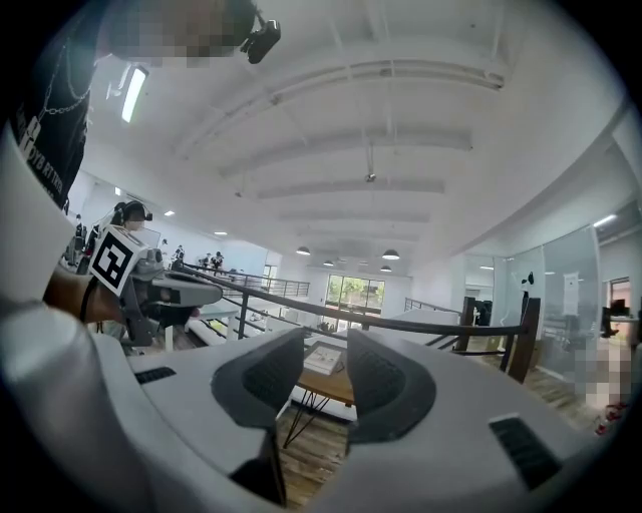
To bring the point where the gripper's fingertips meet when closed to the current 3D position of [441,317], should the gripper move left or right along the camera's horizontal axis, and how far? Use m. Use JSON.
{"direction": "right", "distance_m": 2.141}

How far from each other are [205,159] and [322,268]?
6169 mm

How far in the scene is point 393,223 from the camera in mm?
5327

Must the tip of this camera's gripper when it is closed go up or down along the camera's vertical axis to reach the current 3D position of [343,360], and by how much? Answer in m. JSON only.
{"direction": "down", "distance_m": 0.711}

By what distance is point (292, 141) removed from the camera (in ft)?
8.78

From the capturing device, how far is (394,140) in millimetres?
2093

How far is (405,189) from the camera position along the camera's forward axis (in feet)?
11.12

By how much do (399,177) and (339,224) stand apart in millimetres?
3350

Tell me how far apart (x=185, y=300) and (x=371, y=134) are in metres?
3.20

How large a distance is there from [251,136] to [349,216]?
12.981ft

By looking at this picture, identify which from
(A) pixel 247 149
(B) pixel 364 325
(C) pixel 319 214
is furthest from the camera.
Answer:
(C) pixel 319 214

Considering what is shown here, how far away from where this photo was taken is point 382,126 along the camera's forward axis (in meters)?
2.04

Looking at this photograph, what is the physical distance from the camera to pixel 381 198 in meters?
4.21

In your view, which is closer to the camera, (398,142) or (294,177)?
(398,142)

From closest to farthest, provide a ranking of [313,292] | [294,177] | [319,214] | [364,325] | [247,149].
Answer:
[364,325], [247,149], [294,177], [319,214], [313,292]

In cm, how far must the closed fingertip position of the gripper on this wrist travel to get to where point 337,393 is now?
81.2

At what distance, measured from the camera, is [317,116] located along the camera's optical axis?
205.9cm

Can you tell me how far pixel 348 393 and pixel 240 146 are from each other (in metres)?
4.37

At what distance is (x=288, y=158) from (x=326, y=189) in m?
1.51

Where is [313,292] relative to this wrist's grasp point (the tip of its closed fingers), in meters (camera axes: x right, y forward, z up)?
(-0.425, 6.878, -1.722)

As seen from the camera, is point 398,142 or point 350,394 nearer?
point 350,394

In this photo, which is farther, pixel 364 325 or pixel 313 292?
pixel 313 292

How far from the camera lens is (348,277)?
728.1 centimetres

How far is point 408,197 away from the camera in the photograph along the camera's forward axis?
384.1 cm

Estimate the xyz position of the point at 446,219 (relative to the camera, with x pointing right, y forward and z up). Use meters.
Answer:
(3.012, 3.025, 0.839)

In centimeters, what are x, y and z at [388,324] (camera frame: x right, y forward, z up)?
(54.6, 113.0, -57.8)

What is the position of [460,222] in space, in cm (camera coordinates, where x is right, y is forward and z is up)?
(273.6, 235.1, 62.5)
